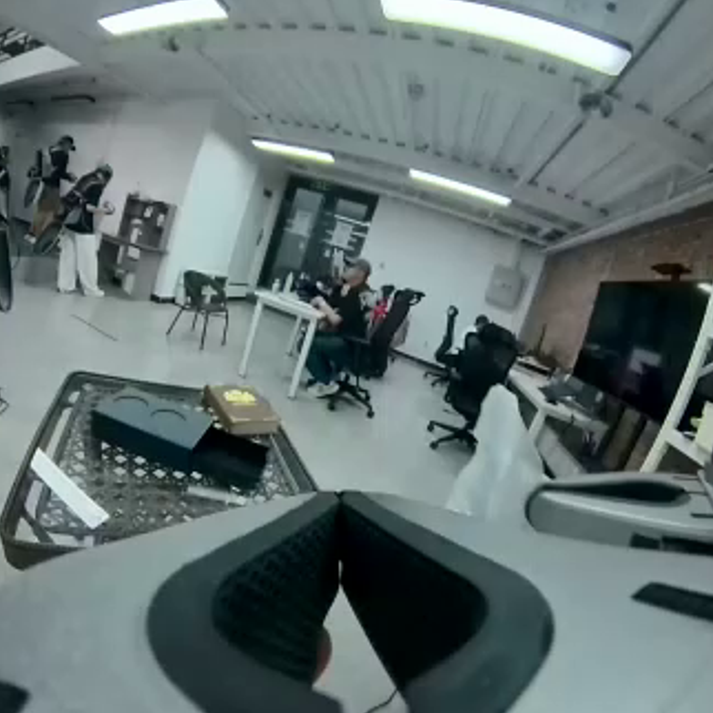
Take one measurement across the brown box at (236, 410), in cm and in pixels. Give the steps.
Real size ≈ 17.3 cm
Opposite edges: (211, 410), (273, 410)
Size in pixels = 273 − 211 = 62 px
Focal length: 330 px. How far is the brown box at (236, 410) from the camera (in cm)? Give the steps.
Distance from the camera = focal length × real size ÷ size in pixels = 330 × 17.3 ÷ 62 = 92.1 cm
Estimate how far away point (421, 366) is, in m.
5.07
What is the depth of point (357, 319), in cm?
277.2
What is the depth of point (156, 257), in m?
4.03
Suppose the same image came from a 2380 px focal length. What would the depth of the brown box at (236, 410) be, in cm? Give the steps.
Distance from the camera = focal length × real size ÷ size in pixels = 2380 × 17.3 ÷ 62 = 664.1 cm
